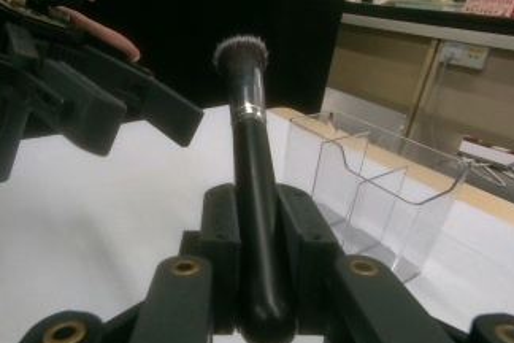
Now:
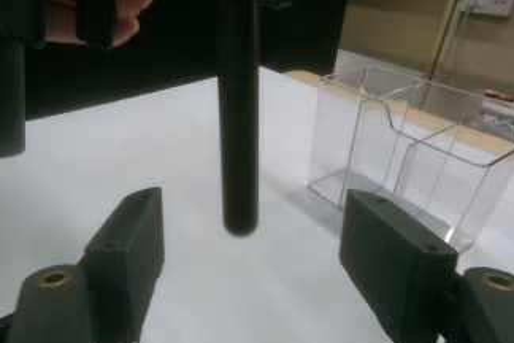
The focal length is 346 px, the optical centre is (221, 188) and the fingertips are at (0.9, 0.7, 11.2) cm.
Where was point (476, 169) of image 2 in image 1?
[410, 206]
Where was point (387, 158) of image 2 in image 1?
[346, 192]
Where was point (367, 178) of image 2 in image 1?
[330, 209]
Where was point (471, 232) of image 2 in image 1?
[416, 261]
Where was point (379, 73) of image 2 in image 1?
[343, 119]
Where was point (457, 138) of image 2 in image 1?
[411, 178]
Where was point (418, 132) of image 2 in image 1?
[371, 172]
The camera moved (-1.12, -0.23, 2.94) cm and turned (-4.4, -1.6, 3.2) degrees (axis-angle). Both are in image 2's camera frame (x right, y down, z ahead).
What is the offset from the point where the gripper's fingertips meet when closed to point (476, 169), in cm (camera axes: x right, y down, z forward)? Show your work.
Same point in image 1: (410, 206)
Lens distortion: small
Without the rotation = (410, 206) rotated by (4.4, 1.6, -3.2) degrees = (423, 168)
Parallax in x = 423 − 476 = -53 px
Pixels from centre = 423 − 221 = 202 px
Depth = (focal length × move right − pixels from centre × move ahead) / parallax = (346 × (-1.12) − 202 × 2.94) / (-53) = (-387.52 − 593.88) / (-53) = -981.4 / (-53) = 18.5 cm
Right of the camera ≈ 13.8 cm
Down from the camera ≈ -1.1 cm
From the fingertips = (right, down, depth) − fingertips = (13.8, -1.1, 18.5) − (0.9, 0.7, 11.2) = (12.9, -1.8, 7.3) cm
Between the fingers? no
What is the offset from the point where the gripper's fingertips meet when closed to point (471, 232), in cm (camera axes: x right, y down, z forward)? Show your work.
Same point in image 1: (416, 261)
Lens distortion: small
Without the rotation = (416, 261) rotated by (4.4, 1.6, -3.2) degrees = (430, 223)
Parallax in x = 430 − 471 = -41 px
Pixels from centre = 430 − 221 = 209 px
Depth = (focal length × move right − pixels from centre × move ahead) / parallax = (346 × (-1.12) − 209 × 2.94) / (-41) = (-387.52 − 614.46) / (-41) = -1001.98 / (-41) = 24.4 cm
Right of the camera ≈ 17.8 cm
Down from the camera ≈ 3.1 cm
From the fingertips = (right, down, depth) − fingertips = (17.8, 3.1, 24.4) − (0.9, 0.7, 11.2) = (16.9, 2.4, 13.2) cm
Between the fingers? no
